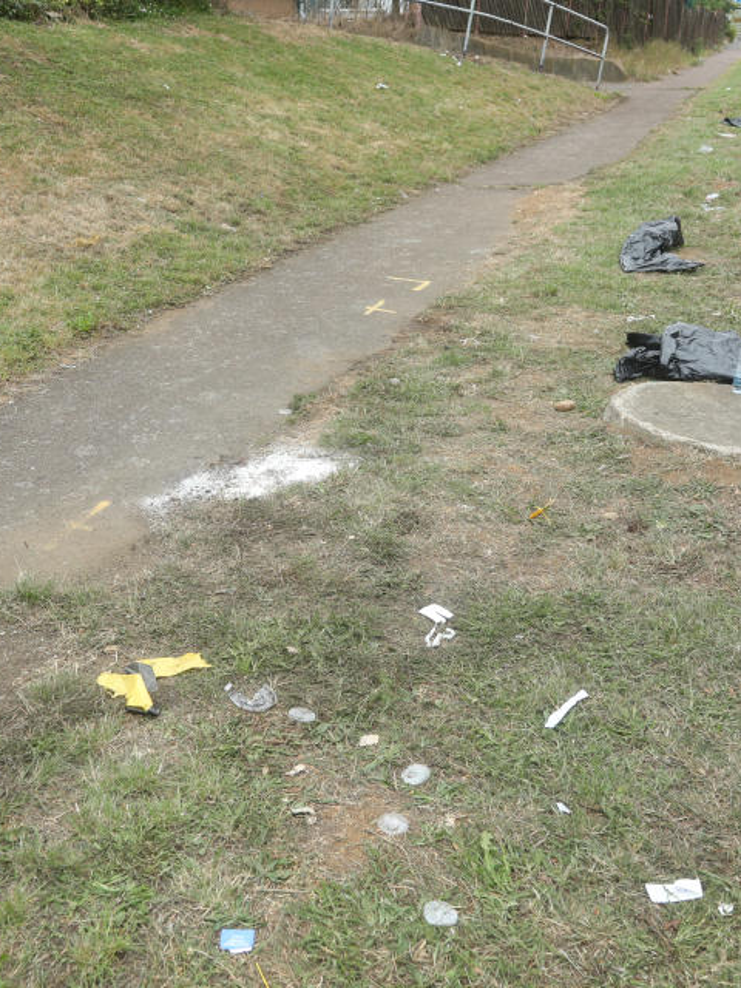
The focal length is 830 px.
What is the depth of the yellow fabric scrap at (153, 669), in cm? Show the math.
Edges: (112, 696), (210, 664)
Physical size ≈ 34.8 cm
Size in pixels = √((210 - 112)² + (696 - 664)²) = 103 px
Depth = focal length × physical size / size in pixels = 830 × 34.8 / 103 = 280.4 cm
